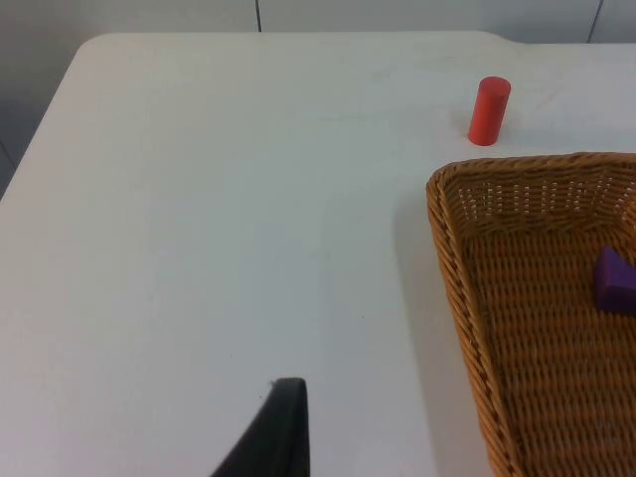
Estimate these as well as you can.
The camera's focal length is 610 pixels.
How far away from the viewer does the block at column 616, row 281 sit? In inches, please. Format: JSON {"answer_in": 17.6}
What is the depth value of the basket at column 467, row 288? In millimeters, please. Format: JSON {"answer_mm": 418}
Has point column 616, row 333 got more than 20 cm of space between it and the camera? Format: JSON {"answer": true}
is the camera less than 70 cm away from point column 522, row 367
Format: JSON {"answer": true}
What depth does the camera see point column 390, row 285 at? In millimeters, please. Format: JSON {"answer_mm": 496}
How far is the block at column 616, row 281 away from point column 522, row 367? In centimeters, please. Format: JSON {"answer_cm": 9.4}
